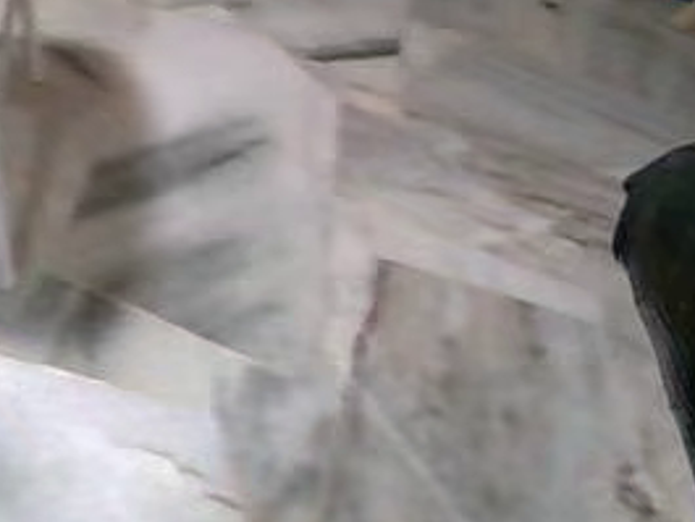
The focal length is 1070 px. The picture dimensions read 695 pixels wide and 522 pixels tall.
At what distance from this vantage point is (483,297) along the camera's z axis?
141.9cm

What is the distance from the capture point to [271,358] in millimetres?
1213

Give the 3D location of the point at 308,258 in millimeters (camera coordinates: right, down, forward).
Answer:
(-53, -5, 1360)

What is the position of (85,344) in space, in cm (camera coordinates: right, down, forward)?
(-28.2, 9.0, 113.4)

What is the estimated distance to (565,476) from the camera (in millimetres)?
1237

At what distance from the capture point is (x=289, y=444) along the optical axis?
1.13 metres

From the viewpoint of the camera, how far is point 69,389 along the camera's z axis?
1084 millimetres

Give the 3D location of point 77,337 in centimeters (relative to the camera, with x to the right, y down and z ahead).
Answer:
(-29.2, 8.2, 113.9)

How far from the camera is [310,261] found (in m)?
1.36

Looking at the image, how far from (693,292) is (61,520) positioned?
962mm

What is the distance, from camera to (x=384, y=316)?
52.32 inches

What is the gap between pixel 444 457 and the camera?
119.3 cm

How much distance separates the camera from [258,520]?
41.52 inches
